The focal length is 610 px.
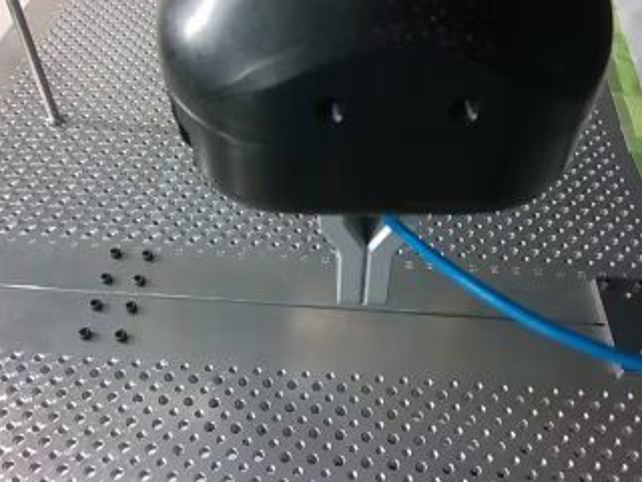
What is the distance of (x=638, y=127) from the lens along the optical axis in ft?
2.377

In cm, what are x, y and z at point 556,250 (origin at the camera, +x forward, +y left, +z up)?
(59.3, -22.8, -0.9)

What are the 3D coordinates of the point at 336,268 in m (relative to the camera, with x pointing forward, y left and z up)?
(0.571, -0.014, -0.025)

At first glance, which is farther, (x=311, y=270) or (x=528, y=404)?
(x=311, y=270)

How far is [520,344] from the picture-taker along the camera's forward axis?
1.705 feet

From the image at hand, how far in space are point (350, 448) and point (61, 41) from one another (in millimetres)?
671

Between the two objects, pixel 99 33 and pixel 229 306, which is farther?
pixel 99 33

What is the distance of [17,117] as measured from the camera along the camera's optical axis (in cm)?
71.2

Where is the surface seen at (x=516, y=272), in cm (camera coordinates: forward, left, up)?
(57.4, -18.4, -2.9)

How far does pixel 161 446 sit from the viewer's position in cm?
45.1

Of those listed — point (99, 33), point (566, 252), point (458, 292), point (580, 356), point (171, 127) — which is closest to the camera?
point (580, 356)

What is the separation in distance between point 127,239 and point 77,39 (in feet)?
1.261

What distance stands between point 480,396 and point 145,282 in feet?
1.010

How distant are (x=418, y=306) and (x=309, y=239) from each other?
0.126 meters

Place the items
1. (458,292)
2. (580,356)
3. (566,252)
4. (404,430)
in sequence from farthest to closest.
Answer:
(566,252) > (458,292) > (580,356) > (404,430)

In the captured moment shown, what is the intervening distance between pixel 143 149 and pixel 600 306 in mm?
492

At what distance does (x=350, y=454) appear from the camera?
17.73 inches

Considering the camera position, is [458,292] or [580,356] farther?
[458,292]

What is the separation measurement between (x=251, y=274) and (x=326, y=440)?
0.175 meters

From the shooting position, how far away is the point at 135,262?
0.570 meters

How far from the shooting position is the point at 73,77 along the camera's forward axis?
76.8 centimetres

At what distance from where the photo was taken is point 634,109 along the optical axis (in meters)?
0.749

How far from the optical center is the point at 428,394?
0.485 meters
